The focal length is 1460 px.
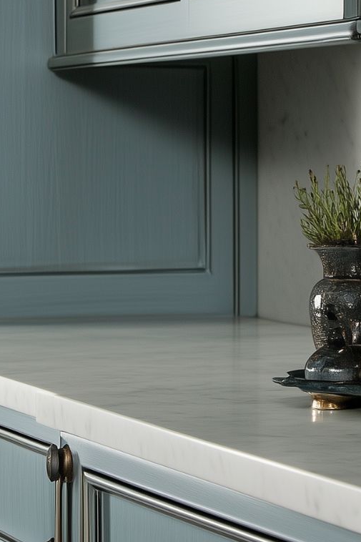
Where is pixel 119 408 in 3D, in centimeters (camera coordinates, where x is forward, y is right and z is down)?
(145, -6, 13)

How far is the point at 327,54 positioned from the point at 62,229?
525 mm

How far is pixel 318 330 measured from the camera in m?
1.61

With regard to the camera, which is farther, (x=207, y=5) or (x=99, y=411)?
(x=207, y=5)

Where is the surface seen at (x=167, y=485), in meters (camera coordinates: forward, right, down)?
(1.33, -0.01, 0.19)

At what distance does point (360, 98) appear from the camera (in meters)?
2.16

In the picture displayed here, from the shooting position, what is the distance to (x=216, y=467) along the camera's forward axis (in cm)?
123

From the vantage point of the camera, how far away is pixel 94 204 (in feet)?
8.00

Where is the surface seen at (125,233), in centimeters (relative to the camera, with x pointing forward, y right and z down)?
(246, -9, -6)

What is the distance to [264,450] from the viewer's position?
1.20 m

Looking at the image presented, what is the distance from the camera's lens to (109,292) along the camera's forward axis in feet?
8.04

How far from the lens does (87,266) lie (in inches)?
96.0

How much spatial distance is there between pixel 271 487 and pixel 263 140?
4.61ft

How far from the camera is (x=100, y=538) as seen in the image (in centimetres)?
148

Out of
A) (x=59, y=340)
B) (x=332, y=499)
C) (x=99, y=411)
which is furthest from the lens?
(x=59, y=340)

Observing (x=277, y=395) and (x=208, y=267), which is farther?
(x=208, y=267)

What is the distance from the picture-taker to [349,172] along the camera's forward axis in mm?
2187

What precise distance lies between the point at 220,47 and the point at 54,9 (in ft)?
2.08

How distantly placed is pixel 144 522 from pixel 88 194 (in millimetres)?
1120

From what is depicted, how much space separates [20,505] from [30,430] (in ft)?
0.31

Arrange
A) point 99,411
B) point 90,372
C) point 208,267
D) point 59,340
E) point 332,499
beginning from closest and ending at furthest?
point 332,499, point 99,411, point 90,372, point 59,340, point 208,267

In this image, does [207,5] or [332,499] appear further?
[207,5]

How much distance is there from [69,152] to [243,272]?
0.37 meters
